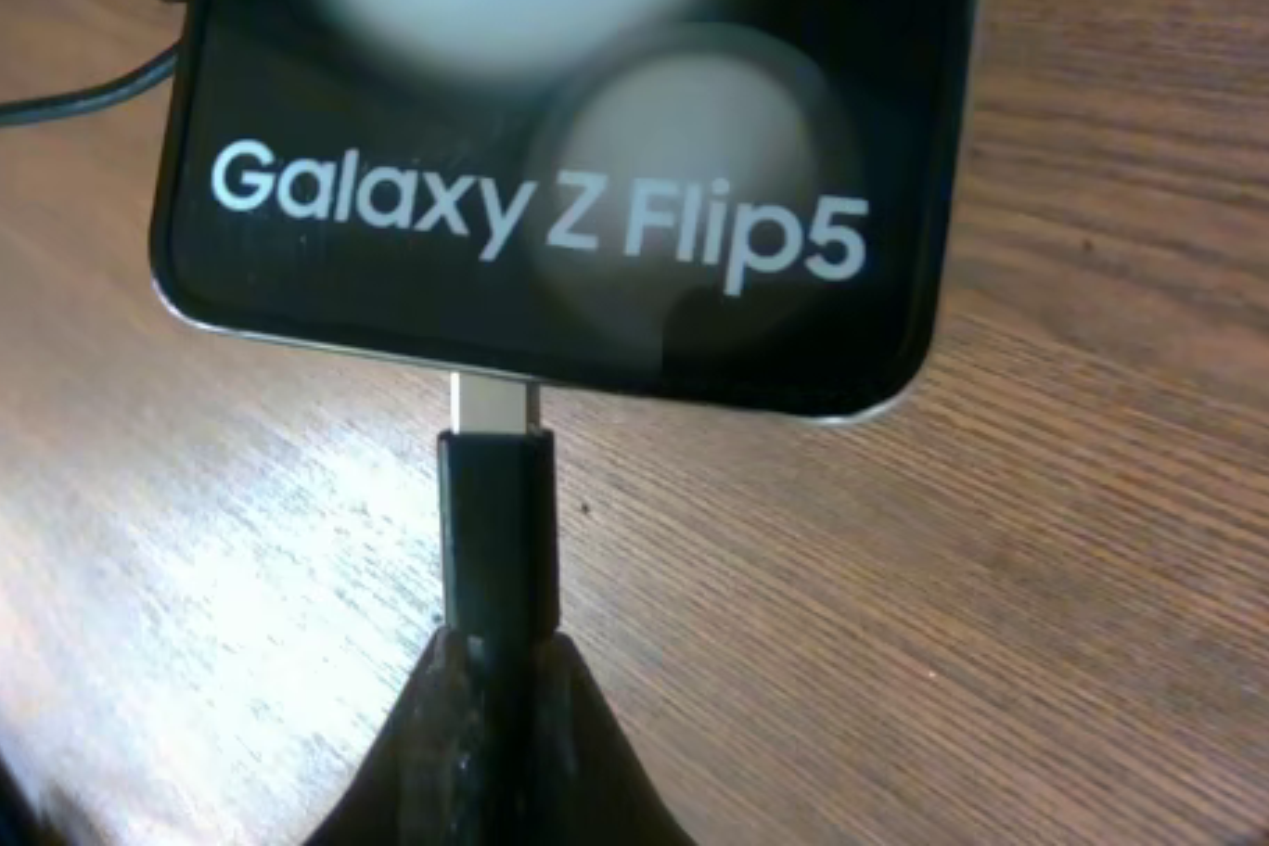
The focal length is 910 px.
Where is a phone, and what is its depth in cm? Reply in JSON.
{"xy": [563, 140], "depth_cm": 7.8}
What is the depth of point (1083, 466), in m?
0.150
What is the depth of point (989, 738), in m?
0.157
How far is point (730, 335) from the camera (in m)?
0.074
